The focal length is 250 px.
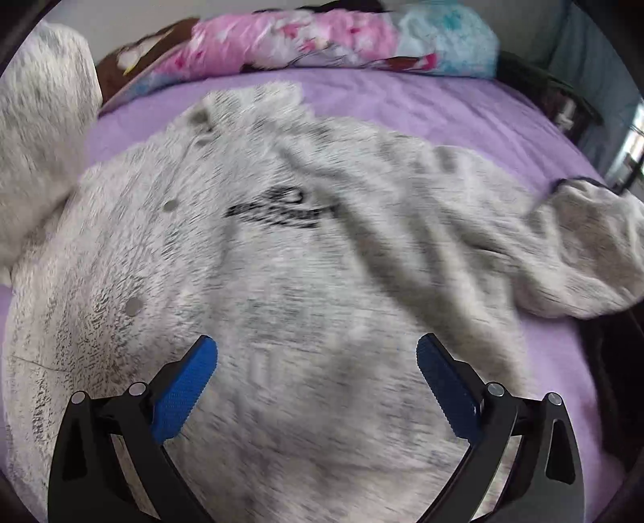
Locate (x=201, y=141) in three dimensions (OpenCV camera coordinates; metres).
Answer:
(-0.148, -0.166, 0.262)

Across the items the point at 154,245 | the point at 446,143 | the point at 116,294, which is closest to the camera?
the point at 116,294

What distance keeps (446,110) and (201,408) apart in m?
0.538

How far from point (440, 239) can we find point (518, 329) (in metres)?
0.085

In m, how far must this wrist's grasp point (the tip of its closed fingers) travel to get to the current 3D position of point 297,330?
0.015

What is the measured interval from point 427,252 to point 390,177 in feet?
0.341

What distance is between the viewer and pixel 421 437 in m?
0.101

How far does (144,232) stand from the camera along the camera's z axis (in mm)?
181

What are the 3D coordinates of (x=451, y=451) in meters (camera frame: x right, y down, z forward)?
(0.074, 0.099, 0.093)

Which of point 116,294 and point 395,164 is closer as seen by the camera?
point 116,294

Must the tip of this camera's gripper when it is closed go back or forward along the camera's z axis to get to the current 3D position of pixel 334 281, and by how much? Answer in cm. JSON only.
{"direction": "forward", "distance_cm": 2.7}

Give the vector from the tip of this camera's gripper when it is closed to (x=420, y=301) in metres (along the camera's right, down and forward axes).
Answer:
(0.062, -0.017, 0.013)

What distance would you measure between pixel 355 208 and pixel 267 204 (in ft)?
0.239

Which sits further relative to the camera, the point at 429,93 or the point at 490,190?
the point at 429,93

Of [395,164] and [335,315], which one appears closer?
[335,315]

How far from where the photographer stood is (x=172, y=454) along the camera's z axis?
0.095 meters

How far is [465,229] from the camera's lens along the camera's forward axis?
0.153 meters

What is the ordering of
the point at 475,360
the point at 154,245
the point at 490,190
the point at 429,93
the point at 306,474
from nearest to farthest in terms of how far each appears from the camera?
the point at 306,474 → the point at 475,360 → the point at 154,245 → the point at 490,190 → the point at 429,93

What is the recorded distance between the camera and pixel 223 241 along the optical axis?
17.5 cm

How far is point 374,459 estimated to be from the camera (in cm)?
9.6

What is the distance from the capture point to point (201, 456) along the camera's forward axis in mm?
96

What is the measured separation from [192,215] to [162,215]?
0.119 feet

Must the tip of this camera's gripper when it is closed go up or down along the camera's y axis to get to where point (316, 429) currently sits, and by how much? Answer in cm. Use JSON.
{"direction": "down", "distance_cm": 4.4}

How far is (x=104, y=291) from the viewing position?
0.486 ft

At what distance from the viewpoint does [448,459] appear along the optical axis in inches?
3.57

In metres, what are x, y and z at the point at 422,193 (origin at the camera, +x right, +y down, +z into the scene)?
(0.090, -0.066, 0.191)

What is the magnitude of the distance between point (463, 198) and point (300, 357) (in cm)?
18.8
